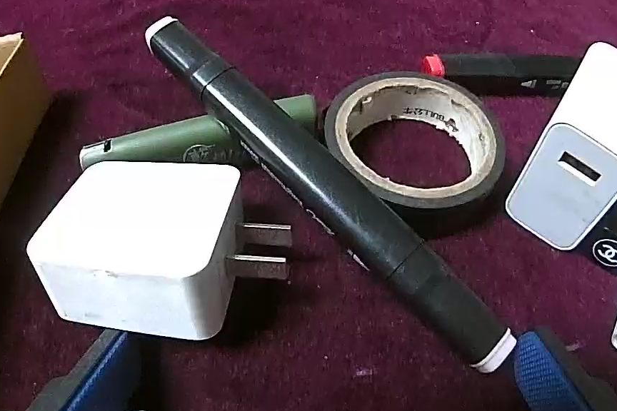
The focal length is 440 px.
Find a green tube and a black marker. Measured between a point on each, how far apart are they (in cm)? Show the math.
Green tube: at (197, 138), depth ≈ 13.4 cm
Black marker: at (300, 164), depth ≈ 11.2 cm
Offset across the image ≈ 3.6 cm
Depth offset = 13.4 - 11.2 = 2.2 cm
Straight-line distance = sqrt(offset across the image^2 + depth offset^2) = sqrt(3.6^2 + 2.2^2) = 4.2 cm
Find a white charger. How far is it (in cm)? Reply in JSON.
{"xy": [137, 251], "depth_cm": 8.8}
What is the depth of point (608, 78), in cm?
11.0
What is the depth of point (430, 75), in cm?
14.6
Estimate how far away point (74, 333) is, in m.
0.11
